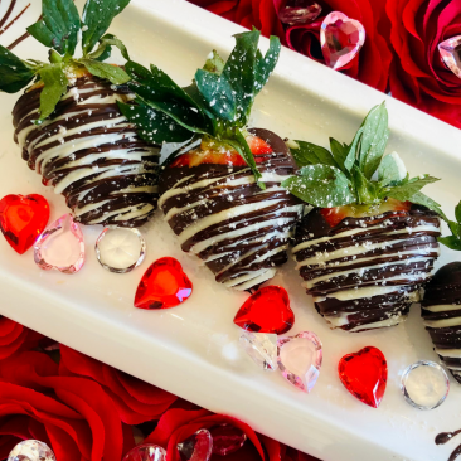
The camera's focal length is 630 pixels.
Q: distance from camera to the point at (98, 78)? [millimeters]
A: 178 mm.
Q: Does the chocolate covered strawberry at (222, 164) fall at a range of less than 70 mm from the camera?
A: No.
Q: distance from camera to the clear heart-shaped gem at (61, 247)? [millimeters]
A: 194 mm.
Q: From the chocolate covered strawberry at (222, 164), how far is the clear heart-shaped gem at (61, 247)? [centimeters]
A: 6.0 cm.
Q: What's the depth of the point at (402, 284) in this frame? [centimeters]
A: 18.0 cm.
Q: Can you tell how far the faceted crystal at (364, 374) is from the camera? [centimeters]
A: 19.3 cm.
